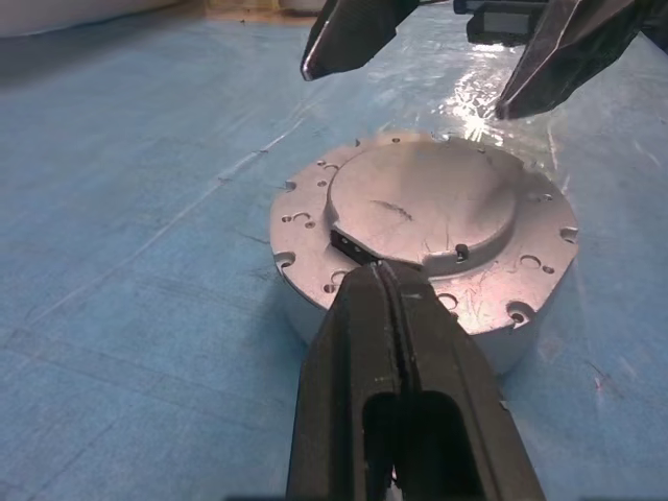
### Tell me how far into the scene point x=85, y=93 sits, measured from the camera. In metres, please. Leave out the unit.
0.34

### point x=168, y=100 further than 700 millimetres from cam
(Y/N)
N

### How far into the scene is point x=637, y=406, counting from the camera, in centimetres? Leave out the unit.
12

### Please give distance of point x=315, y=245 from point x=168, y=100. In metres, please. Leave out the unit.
0.26

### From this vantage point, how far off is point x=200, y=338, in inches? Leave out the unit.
5

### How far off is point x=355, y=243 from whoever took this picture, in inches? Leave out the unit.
5

